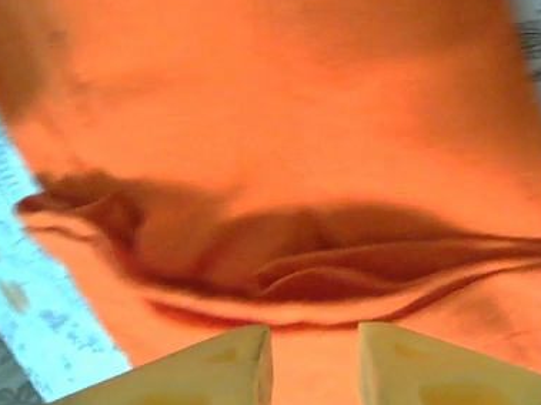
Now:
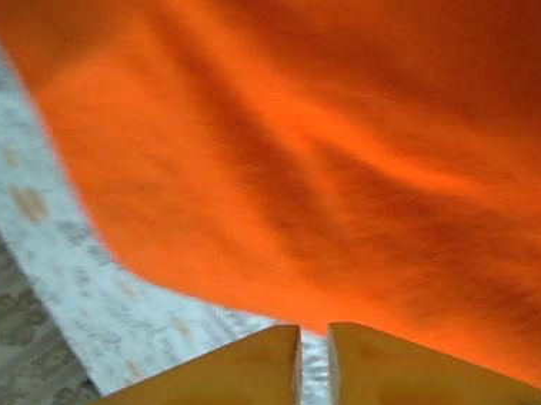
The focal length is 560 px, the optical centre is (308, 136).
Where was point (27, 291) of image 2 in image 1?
[26, 383]
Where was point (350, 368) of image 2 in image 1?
on the gripper
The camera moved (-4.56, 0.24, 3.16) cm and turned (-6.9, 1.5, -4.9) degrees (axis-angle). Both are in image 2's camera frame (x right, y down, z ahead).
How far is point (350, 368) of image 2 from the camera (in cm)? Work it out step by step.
In image 1: it moves with the camera, so can't triangulate
Depth by eye ~ 7.3 cm
